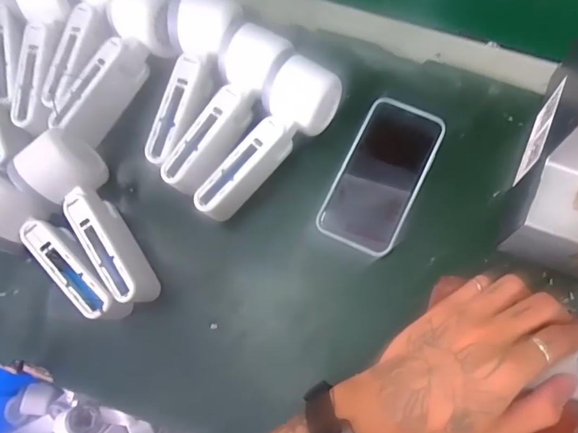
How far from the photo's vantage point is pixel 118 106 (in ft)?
1.426

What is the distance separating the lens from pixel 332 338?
1.174ft

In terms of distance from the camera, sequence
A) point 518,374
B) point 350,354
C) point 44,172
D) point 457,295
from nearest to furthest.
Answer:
point 518,374, point 457,295, point 350,354, point 44,172

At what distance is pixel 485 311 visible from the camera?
10.24 inches

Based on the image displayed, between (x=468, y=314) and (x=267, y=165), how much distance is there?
0.220 m

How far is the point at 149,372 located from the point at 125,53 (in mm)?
289

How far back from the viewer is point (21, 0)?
0.447 m

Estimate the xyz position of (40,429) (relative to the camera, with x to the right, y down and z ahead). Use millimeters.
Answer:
(-449, 396, 811)

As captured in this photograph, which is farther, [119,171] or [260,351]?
[119,171]

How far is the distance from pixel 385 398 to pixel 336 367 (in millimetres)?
92

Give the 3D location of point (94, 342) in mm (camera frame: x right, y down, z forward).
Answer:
(-164, 111, 383)

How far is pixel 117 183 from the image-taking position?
1.395ft

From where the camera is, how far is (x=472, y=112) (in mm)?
393

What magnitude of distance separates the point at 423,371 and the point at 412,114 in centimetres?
24.3

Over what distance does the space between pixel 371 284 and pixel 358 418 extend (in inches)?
5.11

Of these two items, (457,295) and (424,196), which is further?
(424,196)

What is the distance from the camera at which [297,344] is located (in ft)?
1.175

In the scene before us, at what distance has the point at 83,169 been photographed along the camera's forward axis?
16.07 inches

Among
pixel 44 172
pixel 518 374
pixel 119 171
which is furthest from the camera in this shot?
pixel 119 171

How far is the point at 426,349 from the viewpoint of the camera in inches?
10.42

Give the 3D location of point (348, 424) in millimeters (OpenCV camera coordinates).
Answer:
(39, 136, 258)

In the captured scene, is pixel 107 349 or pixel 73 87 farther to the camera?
pixel 73 87

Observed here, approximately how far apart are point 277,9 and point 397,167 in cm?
21.1
